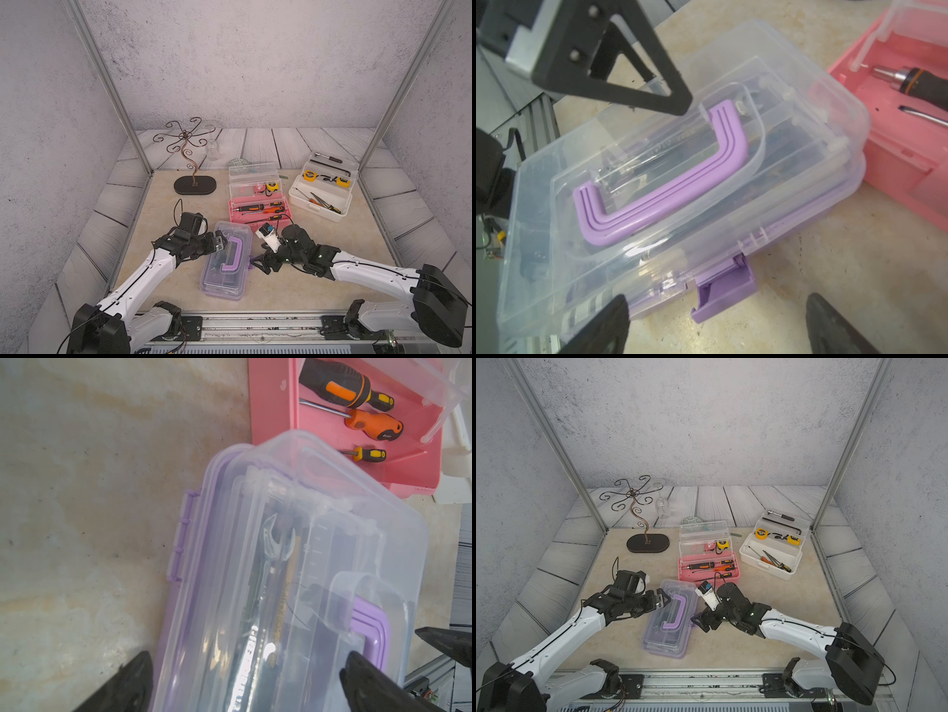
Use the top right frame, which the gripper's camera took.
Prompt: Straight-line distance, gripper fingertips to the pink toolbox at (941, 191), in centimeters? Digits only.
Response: 15.7

